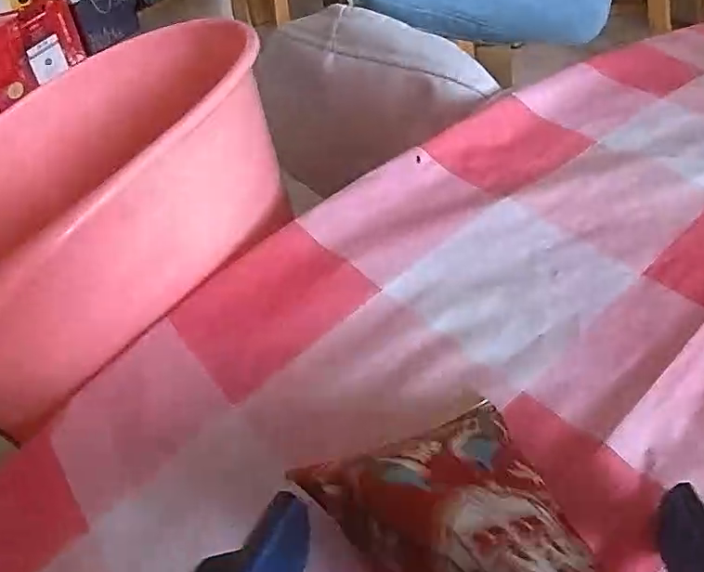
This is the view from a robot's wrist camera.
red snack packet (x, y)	<482, 561>
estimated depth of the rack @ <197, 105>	Not visible.
